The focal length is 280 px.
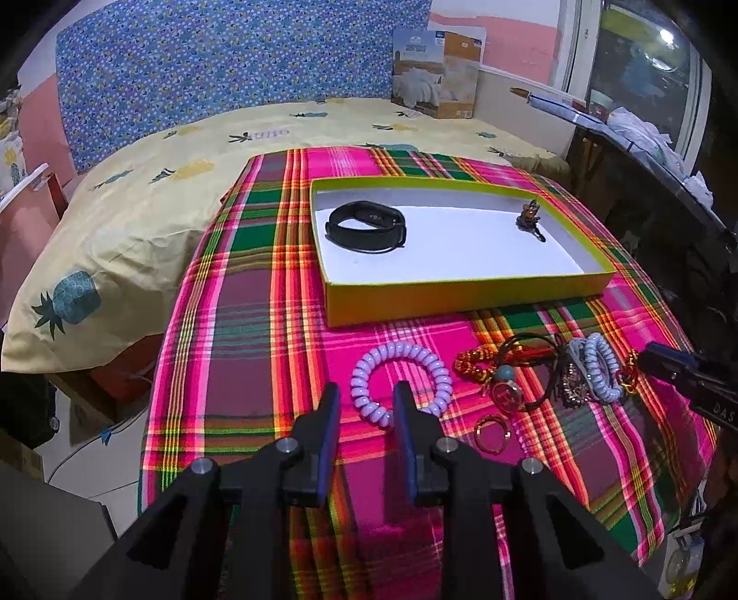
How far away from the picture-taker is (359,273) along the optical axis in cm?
20.1

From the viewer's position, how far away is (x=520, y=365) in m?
0.16

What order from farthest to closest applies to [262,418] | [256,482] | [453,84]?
[453,84] > [262,418] > [256,482]

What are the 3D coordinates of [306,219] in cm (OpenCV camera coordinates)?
(-5.4, -9.0, 24.8)

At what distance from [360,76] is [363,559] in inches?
69.44

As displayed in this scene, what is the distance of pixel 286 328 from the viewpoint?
0.17 metres

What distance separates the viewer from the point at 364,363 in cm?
14.9

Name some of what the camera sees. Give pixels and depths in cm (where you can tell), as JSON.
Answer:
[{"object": "dark table", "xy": [643, 156]}, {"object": "small dark charm", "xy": [529, 218], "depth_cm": 26.4}, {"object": "gold ring", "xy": [492, 433]}, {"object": "yellow-rimmed tray", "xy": [461, 296], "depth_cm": 16.9}, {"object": "boxed bedding pack", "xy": [436, 74]}, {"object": "pineapple-print sheet", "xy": [139, 203], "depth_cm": 40.1}]

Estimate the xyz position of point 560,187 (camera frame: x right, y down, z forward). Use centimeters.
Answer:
(39.4, -26.2, 42.9)

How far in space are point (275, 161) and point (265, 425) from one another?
361 millimetres

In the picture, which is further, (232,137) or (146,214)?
(232,137)

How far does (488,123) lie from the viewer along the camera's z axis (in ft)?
3.96

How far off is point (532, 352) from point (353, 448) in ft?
0.40

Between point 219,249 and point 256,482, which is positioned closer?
point 256,482

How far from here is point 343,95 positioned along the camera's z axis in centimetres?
118.6

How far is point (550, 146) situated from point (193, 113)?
1.68m

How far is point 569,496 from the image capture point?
4.9 centimetres

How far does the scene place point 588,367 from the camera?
0.15 meters
